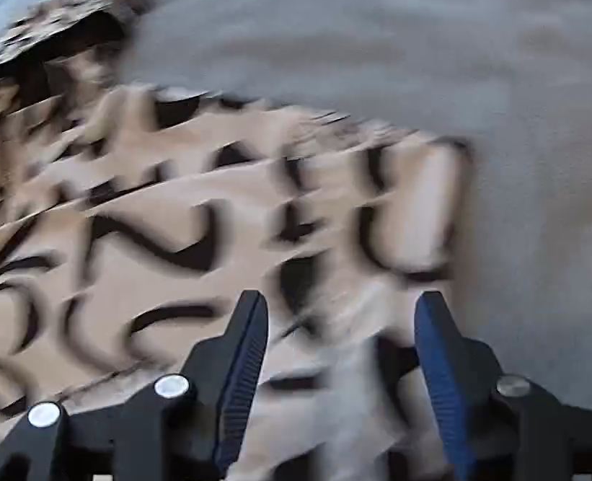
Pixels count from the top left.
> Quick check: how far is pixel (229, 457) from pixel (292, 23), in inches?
12.4 in
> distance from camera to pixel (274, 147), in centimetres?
25.5 cm
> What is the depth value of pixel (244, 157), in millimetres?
258 mm
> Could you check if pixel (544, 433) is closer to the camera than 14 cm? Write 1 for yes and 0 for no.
1
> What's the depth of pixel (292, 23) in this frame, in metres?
0.312 m
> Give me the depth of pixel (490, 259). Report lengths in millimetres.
188 mm
